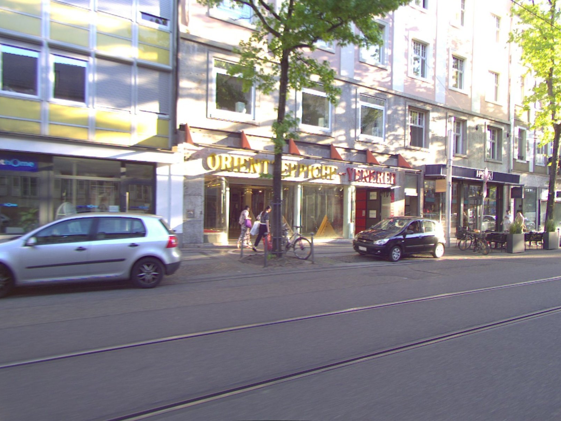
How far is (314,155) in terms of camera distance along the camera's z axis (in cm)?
1435

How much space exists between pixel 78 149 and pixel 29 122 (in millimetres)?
1520

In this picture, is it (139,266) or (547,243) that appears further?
(547,243)

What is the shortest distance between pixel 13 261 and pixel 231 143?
9208mm

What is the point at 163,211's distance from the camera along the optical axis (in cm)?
1276

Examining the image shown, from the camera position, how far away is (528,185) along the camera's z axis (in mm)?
26646

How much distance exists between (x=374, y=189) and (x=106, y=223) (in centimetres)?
1558

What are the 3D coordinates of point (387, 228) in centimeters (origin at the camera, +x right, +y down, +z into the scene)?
(377, 63, 1223)

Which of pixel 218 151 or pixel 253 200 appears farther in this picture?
pixel 253 200

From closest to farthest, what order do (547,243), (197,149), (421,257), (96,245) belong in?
(96,245) < (421,257) < (197,149) < (547,243)

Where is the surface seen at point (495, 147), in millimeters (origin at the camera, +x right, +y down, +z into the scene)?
(15019, -4248, 24379)

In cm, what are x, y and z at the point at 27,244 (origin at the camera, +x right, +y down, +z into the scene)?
(-454, 59, 613)

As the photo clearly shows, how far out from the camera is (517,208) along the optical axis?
27022 millimetres

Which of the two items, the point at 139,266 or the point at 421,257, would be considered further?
the point at 421,257

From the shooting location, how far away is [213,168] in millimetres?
13703

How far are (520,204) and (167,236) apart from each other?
2911 cm

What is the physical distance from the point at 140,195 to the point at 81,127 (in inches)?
241

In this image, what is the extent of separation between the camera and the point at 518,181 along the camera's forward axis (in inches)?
923

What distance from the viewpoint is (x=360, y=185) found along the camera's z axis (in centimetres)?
1948

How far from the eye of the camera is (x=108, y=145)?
1149cm

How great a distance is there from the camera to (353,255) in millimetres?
11997

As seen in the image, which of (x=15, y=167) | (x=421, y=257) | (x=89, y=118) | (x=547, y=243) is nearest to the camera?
(x=15, y=167)

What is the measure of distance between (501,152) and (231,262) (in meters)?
22.9
